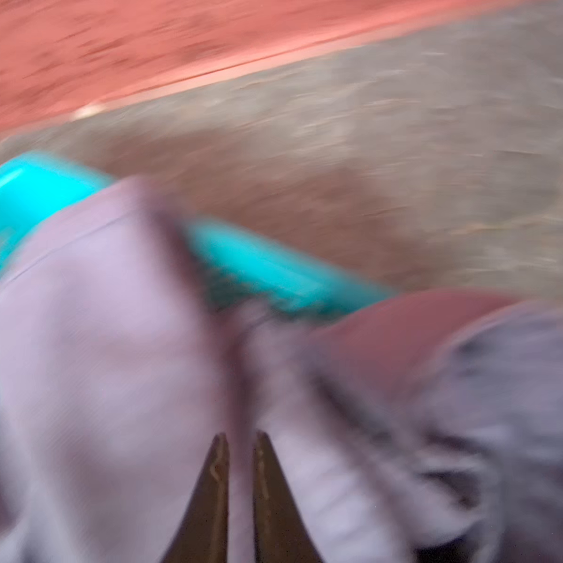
Would a 4 cm advance of the TCP along its approach vector fall short of the trousers seen at (93, 341)?
a. No
b. Yes
Answer: b
To grab the trousers seen at (93, 341), do I steer left or right?
a. left
b. right
Answer: a
